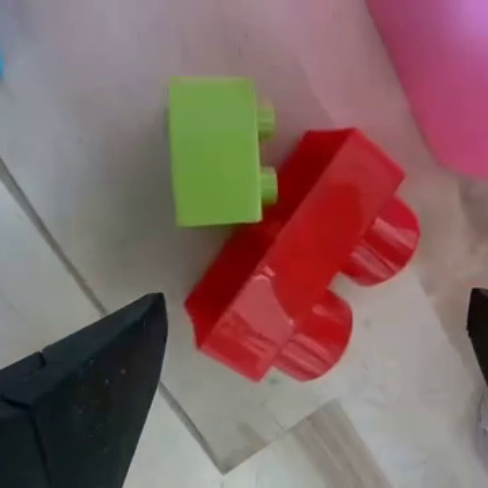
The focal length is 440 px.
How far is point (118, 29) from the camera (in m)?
0.119
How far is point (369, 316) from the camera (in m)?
0.145
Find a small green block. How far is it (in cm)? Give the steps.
Position in the image: (216, 149)
Edges: (219, 77), (225, 225)
Size in the image = sqrt((225 - 219)^2 + (225 - 77)^2) = 148 px
True size ≈ 3.2 cm
Depth = focal length * true size / size in the image = 440 * 3.2 / 148 = 9.5 cm
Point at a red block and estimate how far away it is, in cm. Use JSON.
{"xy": [296, 293], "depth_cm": 10.5}
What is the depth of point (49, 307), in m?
0.123
